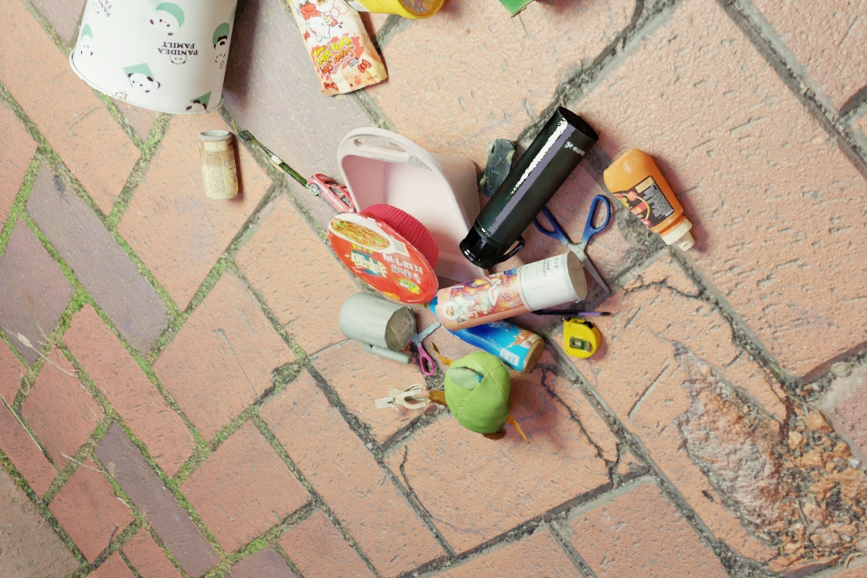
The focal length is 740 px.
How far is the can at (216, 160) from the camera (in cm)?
132.7
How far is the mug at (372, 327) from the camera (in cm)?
126.2
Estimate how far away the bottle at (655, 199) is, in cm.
95.3
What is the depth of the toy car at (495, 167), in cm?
105.8
